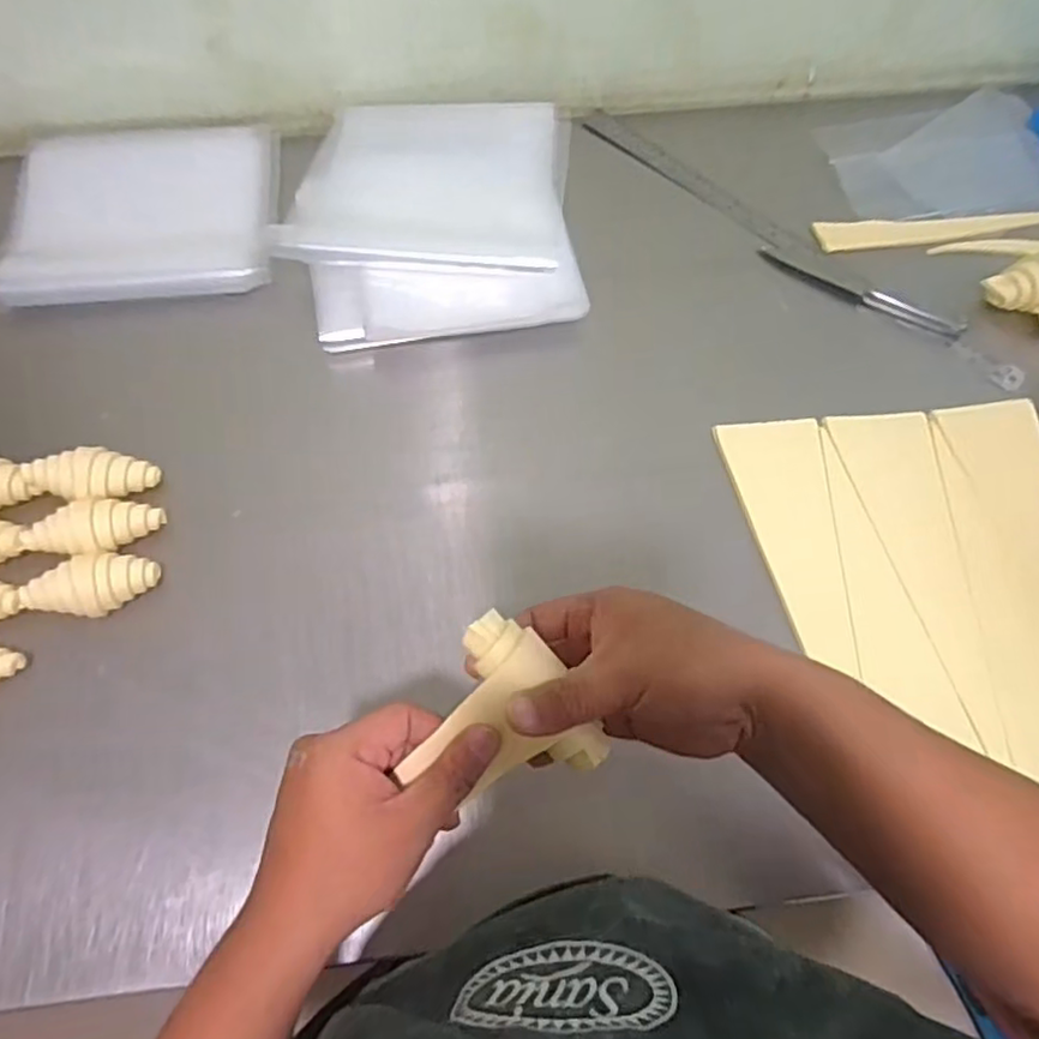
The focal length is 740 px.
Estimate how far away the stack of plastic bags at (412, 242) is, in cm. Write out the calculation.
Opposite edges: (273, 252), (575, 252)
Real size parallel to the image plane ≈ 29.8 cm
Size in the image = 575 − 273 = 302 px
Depth = focal length × real size / size in the image = 740 × 29.8 / 302 = 73.0 cm
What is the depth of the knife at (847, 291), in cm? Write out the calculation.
Opposite edges: (757, 253), (961, 336)
Real size parallel to the image plane ≈ 21.5 cm
Size in the image = √((961 − 757)² + (336 − 253)²) = 220 px
Depth = focal length × real size / size in the image = 740 × 21.5 / 220 = 72.3 cm
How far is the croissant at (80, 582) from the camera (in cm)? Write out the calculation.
Opposite edges: (0, 588), (158, 584)
Real size parallel to the image plane ≈ 12.2 cm
Size in the image = √((158 − 0)² + (588 − 584)²) = 158 px
Depth = focal length × real size / size in the image = 740 × 12.2 / 158 = 57.1 cm
